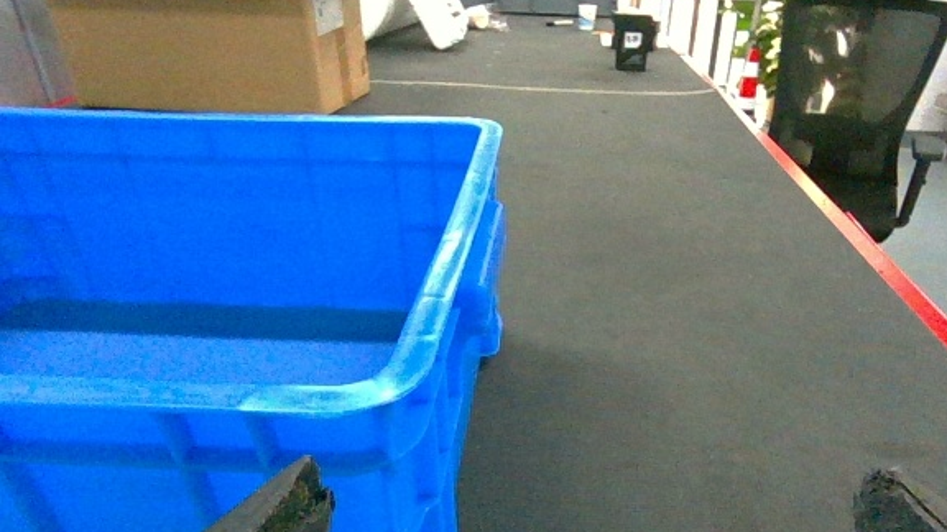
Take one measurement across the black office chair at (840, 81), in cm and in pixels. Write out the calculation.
True size ≈ 43.0 cm
Edge pixels: (777, 70), (919, 96)
Size in pixels = √((919 − 777)² + (96 − 70)²) = 144 px
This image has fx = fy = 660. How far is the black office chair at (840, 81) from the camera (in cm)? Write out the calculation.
Distance from the camera = focal length × true size / size in pixels = 660 × 43.0 / 144 = 197.1 cm
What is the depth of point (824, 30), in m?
2.034
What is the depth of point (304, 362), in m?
0.482
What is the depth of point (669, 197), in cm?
86.9
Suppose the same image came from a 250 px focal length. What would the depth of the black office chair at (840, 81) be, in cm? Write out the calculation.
Distance from the camera = focal length × true size / size in pixels = 250 × 43.0 / 144 = 74.7 cm
